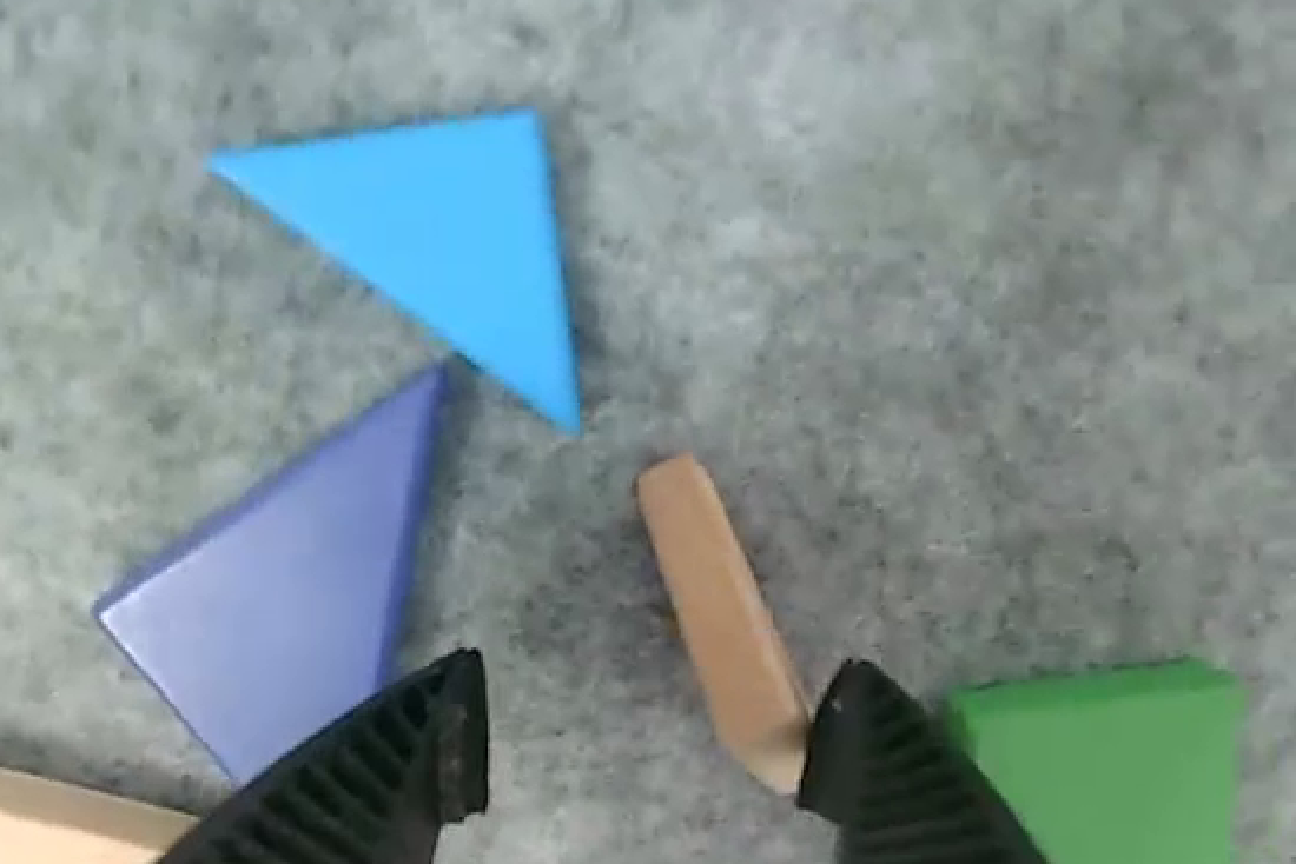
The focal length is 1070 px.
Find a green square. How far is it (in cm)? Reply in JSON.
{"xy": [1101, 789], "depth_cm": 13.5}
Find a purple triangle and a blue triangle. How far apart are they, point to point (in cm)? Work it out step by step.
Purple triangle: at (286, 592), depth ≈ 12.0 cm
Blue triangle: at (437, 222), depth ≈ 11.3 cm
Difference in the image plane ≈ 4.3 cm
Depth difference = 12.0 - 11.3 = 0.7 cm
Total distance = √(difference in the image plane² + depth difference²) = √(4.3² + 0.7²) = 4.4 cm
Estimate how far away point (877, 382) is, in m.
0.129
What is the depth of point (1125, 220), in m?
0.126
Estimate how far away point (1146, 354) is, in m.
0.130
